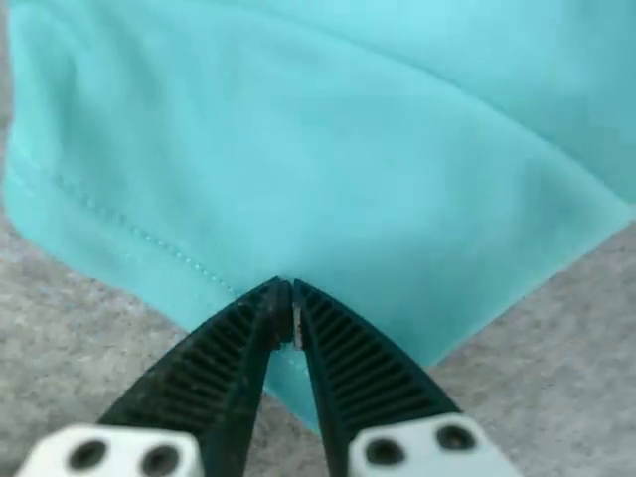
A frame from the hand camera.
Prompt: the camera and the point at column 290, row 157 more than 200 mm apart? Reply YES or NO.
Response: NO

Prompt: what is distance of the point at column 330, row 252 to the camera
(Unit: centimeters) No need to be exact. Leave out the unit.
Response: 12

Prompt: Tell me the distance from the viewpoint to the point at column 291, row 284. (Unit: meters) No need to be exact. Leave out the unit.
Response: 0.12

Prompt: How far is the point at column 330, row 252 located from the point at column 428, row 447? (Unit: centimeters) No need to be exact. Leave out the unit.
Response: 6

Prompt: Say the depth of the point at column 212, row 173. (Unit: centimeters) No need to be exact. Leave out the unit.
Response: 11

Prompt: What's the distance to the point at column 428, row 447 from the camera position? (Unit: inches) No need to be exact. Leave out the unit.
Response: 3

